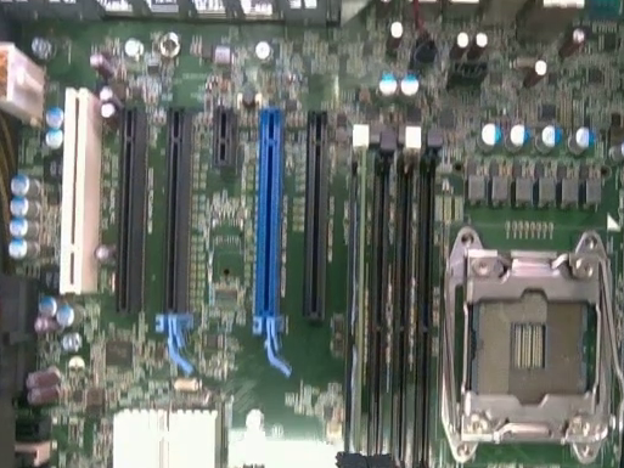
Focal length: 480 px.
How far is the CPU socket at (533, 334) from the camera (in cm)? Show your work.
Real size ~ 8.4 cm
Edge pixels: (532, 442), (535, 252)
Size in pixels = sqrt((535 - 532)**2 + (442 - 252)**2) = 190 px
Depth = focal length * real size / size in pixels = 480 * 8.4 / 190 = 21.2 cm
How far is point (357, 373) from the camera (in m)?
0.213
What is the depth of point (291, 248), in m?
0.215
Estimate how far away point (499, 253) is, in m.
0.212
